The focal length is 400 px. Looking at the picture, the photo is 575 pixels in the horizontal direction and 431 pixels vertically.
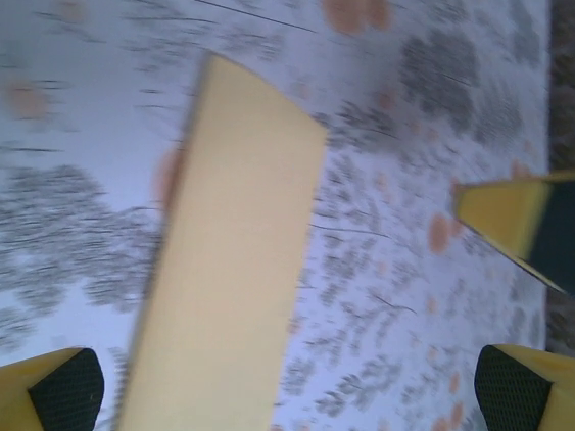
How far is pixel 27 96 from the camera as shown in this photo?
150 mm

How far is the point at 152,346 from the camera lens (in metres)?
0.188

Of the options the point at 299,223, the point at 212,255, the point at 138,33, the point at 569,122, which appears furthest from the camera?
the point at 569,122

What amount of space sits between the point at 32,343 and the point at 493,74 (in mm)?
500

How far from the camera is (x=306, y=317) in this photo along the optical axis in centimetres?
25.9

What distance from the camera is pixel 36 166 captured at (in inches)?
6.02

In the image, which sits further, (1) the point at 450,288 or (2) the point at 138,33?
(1) the point at 450,288

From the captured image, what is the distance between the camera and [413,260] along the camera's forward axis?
0.347m

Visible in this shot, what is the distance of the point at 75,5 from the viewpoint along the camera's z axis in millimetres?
161

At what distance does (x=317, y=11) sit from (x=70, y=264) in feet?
0.688

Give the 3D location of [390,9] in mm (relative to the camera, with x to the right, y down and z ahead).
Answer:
(81, -162, 314)

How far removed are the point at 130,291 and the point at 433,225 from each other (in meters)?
0.284

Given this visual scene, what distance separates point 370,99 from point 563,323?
0.595m

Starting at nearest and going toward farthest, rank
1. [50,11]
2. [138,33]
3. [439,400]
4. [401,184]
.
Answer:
[50,11]
[138,33]
[401,184]
[439,400]

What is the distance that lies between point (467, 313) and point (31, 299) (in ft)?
1.340

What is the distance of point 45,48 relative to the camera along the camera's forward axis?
0.154 metres

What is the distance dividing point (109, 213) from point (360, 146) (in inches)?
7.25

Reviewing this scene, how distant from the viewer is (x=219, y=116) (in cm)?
20.9

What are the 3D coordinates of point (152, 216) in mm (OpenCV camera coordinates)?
(-63, 0, 186)

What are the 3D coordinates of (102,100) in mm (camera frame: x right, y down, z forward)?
(-80, -49, 169)

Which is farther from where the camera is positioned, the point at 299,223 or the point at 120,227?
the point at 299,223

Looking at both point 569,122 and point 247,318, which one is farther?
point 569,122

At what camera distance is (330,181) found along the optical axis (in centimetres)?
27.1
